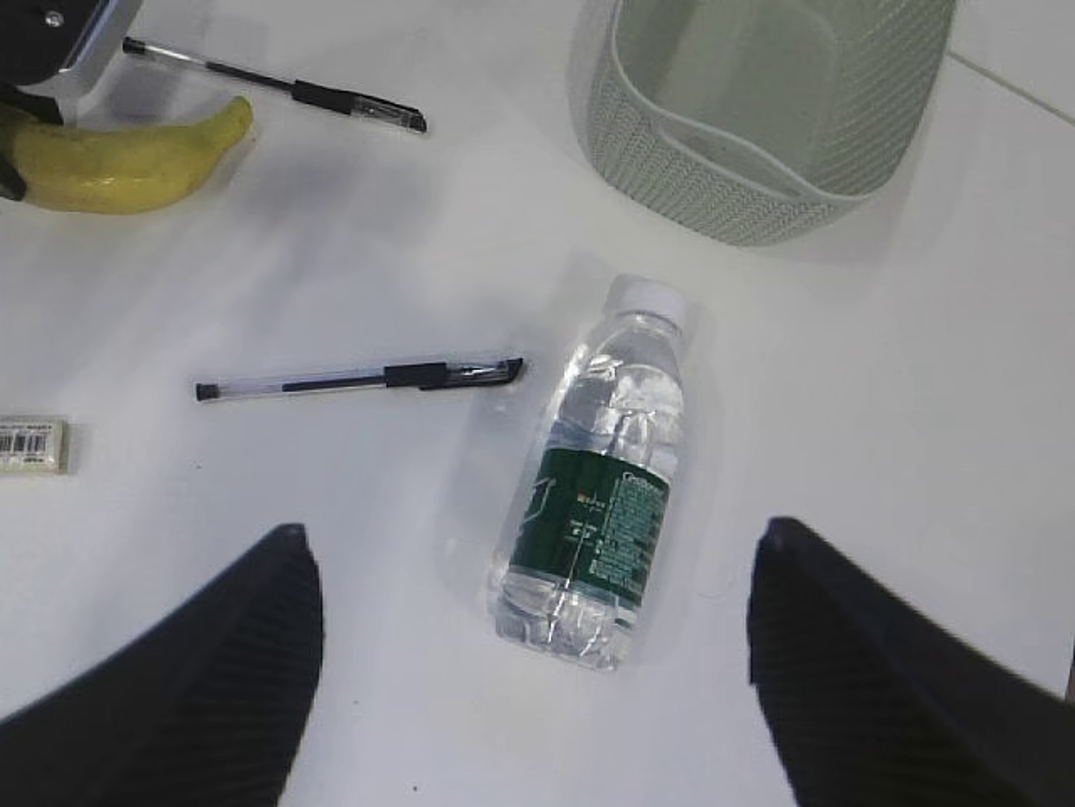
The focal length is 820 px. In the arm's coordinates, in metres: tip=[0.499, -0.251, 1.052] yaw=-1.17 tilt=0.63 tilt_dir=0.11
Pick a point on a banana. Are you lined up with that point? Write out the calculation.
Banana: pixel (143, 168)
Spot straight below the gripper: (401, 527)
Offset right in the image: about -0.117 m
Offset up in the image: about 0.158 m
Image right, in the arm's axes = (cos(yaw), sin(yaw)) = (cos(-1.17), sin(-1.17)) = (0.390, -0.921)
Image up, in the arm's axes = (-sin(yaw), cos(yaw)) = (0.921, 0.390)
Move = offset right * image right + offset up * image up = -0.117 * (0.390, -0.921) + 0.158 * (0.921, 0.390) = (0.100, 0.169) m
Goal = tip + move = (0.499, -0.251) + (0.100, 0.169) = (0.599, -0.082) m
Distance to move = sqrt(0.100^2 + 0.169^2) = 0.196 m
Lined up (within 0.02 m)? 0.196 >= 0.02, so no
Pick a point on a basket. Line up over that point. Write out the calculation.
Basket: pixel (748, 118)
Spot straight below the gripper: (401, 527)
Offset right in the image: about 0.198 m
Offset up in the image: about 0.232 m
Image right, in the arm's axes = (cos(yaw), sin(yaw)) = (cos(-1.17), sin(-1.17)) = (0.390, -0.921)
Image up, in the arm's axes = (-sin(yaw), cos(yaw)) = (0.921, 0.390)
Move = offset right * image right + offset up * image up = 0.198 * (0.390, -0.921) + 0.232 * (0.921, 0.390) = (0.291, -0.092) m
Goal = tip + move = (0.499, -0.251) + (0.291, -0.092) = (0.790, -0.343) m
Distance to move = sqrt(0.291^2 + (-0.092)^2) = 0.305 m
Already lined up (within 0.02 m)? 0.305 >= 0.02, so no
